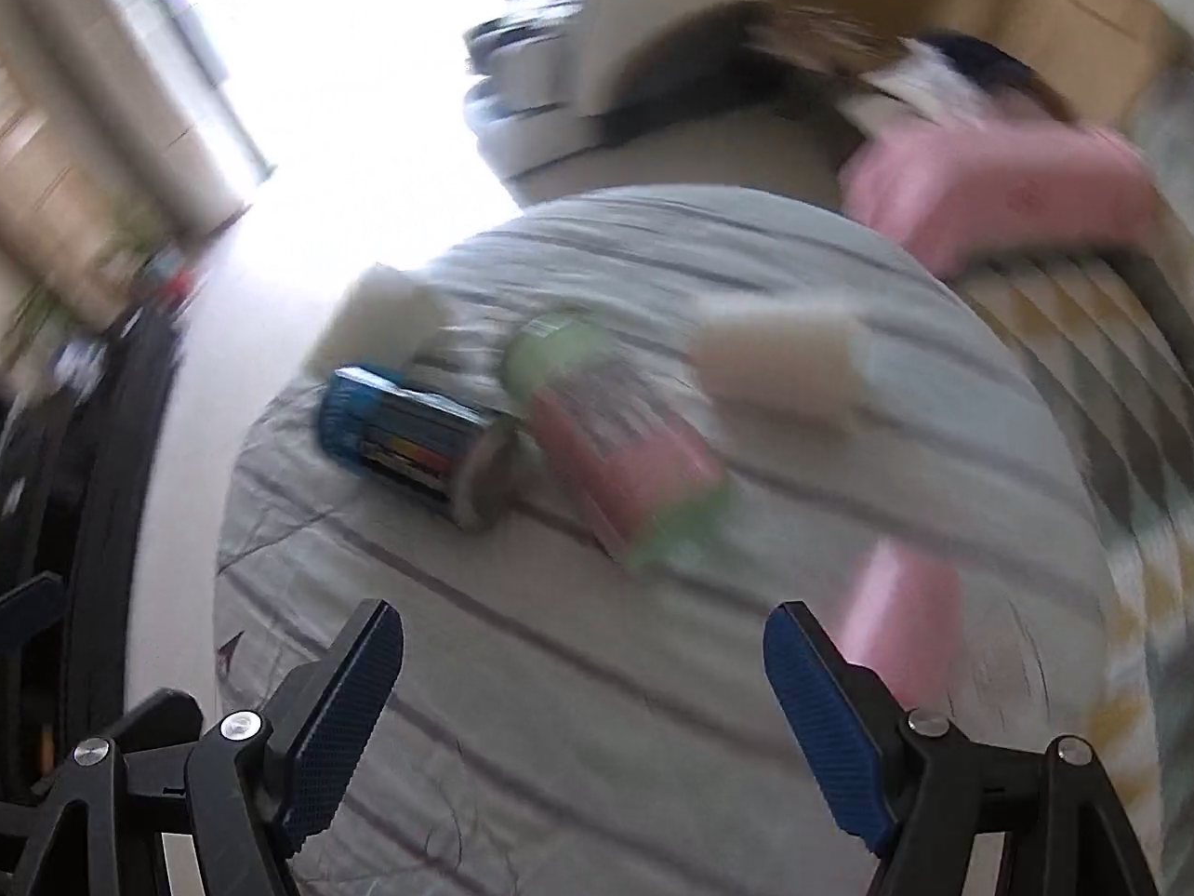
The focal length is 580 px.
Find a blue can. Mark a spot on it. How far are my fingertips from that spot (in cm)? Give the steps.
Where the fingertips would meet: at (585, 619), depth ~ 12.9 cm
Blue can: at (448, 451), depth ~ 27.1 cm
Forward = object depth - fingertip depth = 27.1 - 12.9 = 14.2 cm
Right of the fingertips ~ -6.4 cm
Down from the fingertips ~ -4.1 cm
Distance = sqrt(forward**2 + right**2 + down**2) = sqrt(14.2**2 + (-6.4)**2 + (-4.1)**2) = 16.1 cm
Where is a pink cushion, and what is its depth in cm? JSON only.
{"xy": [954, 195], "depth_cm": 62.3}
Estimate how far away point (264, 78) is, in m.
1.920
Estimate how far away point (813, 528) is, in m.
0.278
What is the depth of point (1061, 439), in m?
0.267
